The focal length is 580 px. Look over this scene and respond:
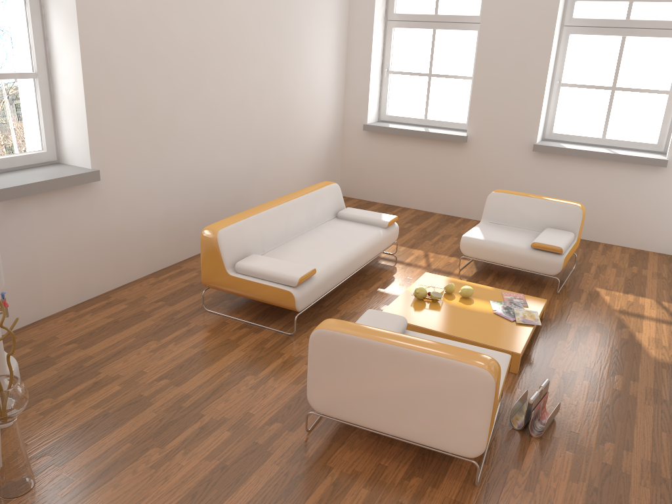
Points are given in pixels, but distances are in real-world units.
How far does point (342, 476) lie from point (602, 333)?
258 cm

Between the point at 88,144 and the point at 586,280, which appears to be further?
the point at 586,280

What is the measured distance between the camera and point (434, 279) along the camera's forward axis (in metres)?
4.82

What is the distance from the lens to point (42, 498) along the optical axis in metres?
2.57

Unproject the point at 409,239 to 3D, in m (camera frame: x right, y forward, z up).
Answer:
(0.79, 6.29, 0.14)

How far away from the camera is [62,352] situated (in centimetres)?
374

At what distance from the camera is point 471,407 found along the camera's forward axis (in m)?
2.61

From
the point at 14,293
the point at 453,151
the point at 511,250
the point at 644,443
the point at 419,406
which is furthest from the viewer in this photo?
the point at 453,151

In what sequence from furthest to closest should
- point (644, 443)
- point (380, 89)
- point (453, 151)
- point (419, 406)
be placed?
point (380, 89) → point (453, 151) → point (644, 443) → point (419, 406)

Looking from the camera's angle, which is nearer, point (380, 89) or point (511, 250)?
point (511, 250)

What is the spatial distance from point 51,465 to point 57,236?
188cm

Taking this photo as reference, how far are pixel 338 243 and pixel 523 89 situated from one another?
10.2 ft

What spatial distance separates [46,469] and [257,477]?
989mm

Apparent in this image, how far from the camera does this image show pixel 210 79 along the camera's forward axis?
17.1 ft

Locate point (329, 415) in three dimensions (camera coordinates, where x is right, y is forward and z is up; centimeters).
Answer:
(-3, 295, -83)

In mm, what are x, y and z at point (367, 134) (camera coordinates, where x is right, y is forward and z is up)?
(402, 7497, 1518)

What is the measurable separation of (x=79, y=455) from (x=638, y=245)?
5.84m

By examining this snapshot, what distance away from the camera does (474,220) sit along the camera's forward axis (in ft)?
23.4

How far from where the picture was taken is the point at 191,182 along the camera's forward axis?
17.2ft

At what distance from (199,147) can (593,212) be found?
4.30 meters

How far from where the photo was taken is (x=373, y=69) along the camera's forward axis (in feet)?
23.9

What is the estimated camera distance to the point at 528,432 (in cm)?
319

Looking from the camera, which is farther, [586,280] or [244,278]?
[586,280]
